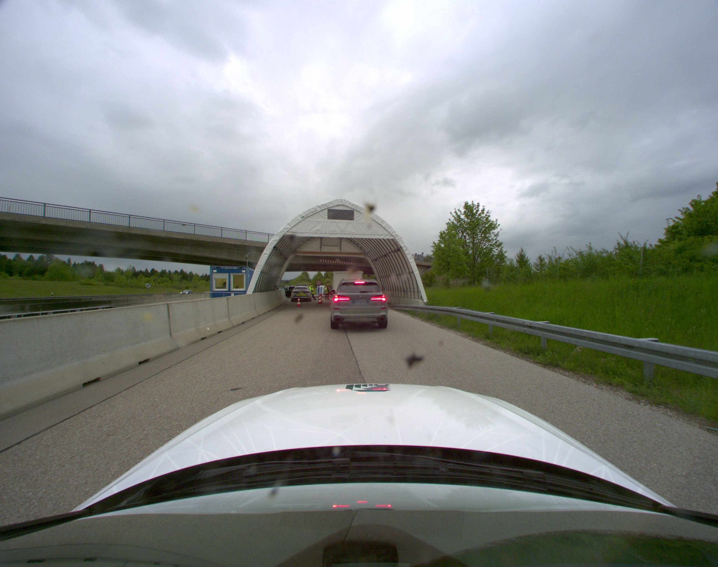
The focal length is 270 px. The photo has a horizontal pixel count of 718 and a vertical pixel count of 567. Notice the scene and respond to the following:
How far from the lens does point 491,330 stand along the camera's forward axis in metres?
7.96

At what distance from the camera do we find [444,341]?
7.07m

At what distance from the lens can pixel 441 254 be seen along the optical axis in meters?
27.8

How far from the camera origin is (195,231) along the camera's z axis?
27419 millimetres

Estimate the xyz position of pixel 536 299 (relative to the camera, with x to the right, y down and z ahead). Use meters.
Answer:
(6.55, 0.66, 10.22)

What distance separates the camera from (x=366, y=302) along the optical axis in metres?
8.68

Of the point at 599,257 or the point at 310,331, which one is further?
the point at 599,257

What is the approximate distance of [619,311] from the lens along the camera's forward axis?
19.2ft

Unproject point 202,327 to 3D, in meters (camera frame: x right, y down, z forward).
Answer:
(-4.88, 1.35, 8.10)

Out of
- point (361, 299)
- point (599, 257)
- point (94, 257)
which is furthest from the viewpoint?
point (94, 257)

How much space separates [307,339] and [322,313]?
6.73 m

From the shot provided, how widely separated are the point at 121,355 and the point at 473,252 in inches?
1200

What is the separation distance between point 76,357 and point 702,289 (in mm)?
12494

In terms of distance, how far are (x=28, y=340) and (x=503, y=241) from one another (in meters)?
33.6

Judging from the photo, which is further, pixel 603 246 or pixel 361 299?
pixel 603 246

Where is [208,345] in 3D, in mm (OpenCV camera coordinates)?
(-4004, 1627, 6926)

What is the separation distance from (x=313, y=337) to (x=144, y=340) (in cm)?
383

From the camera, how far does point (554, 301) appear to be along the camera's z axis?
29.4 ft

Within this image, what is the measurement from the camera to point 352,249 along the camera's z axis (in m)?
26.5

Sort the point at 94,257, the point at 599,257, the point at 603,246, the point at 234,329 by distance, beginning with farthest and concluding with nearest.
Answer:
1. the point at 94,257
2. the point at 603,246
3. the point at 599,257
4. the point at 234,329

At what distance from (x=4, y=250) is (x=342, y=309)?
41238 millimetres

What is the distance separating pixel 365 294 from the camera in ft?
28.5
